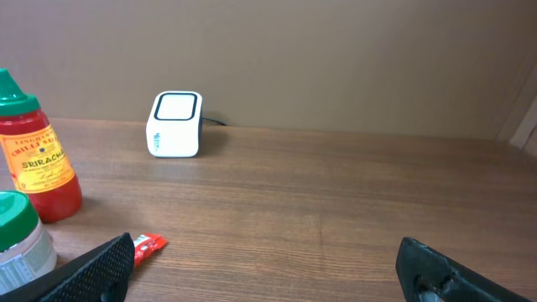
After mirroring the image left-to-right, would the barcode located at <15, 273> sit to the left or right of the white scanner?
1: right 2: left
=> 1
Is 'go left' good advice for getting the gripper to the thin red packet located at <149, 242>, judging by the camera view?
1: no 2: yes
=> 2
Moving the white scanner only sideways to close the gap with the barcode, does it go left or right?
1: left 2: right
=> 1
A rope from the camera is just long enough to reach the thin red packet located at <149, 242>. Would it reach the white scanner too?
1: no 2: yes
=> 1
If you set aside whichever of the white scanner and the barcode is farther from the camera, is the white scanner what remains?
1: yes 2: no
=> 2
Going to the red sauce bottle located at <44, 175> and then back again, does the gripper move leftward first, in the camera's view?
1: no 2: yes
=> 2
